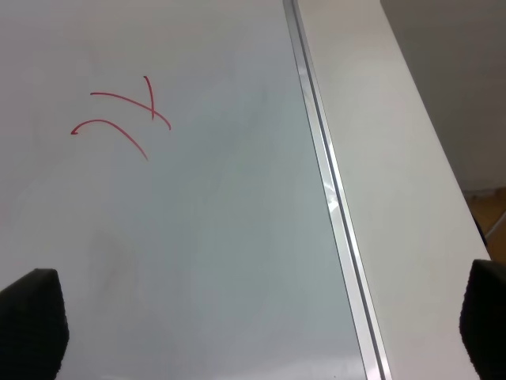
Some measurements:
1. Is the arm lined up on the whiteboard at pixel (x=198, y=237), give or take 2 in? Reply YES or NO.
NO
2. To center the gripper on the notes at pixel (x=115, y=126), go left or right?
left
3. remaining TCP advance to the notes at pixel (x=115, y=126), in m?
0.395
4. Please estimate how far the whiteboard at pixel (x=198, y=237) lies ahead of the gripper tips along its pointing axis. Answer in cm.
27.5
